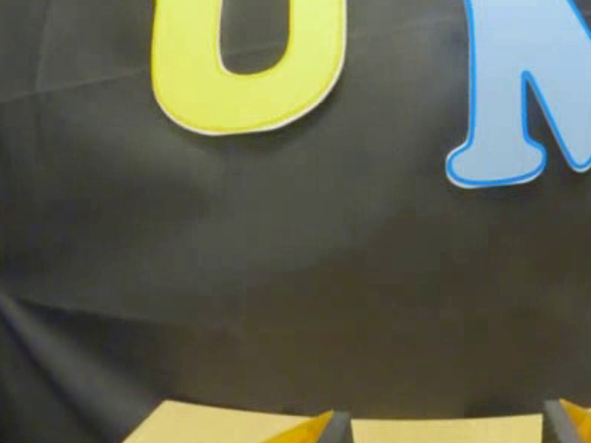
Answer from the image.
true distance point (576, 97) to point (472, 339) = 0.380 meters.
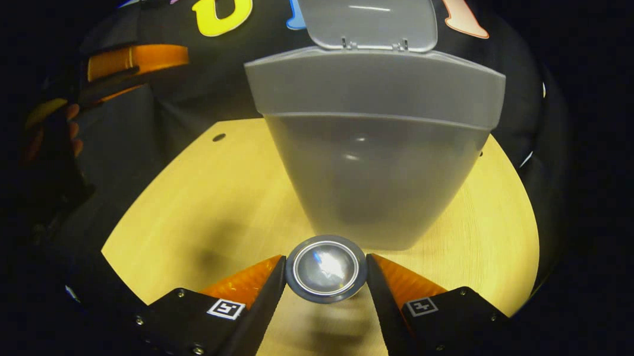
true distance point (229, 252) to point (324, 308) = 0.186 meters.
